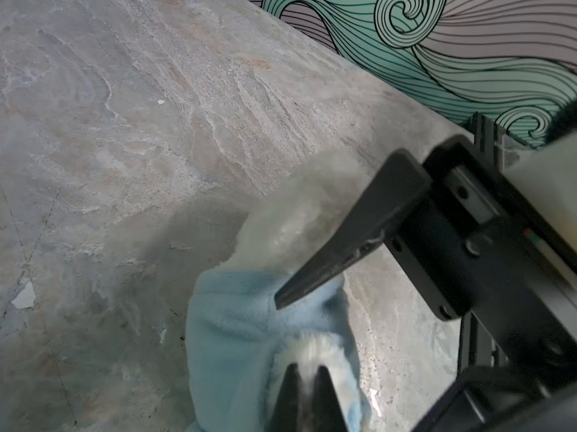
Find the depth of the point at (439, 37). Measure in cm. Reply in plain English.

The distance between the lens and the point at (439, 37) is 52.5 centimeters.

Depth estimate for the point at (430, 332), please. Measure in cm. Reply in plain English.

The point at (430, 332) lies at roughly 31.6 centimeters from the camera.

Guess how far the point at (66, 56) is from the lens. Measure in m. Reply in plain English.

In camera coordinates, the point at (66, 56) has a depth of 0.376 meters.

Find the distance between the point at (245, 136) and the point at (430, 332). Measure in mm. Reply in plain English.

Straight-line distance, the point at (245, 136) to the point at (430, 332): 321 millimeters.

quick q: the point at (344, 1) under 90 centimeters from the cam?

yep

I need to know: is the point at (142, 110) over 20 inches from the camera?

nope

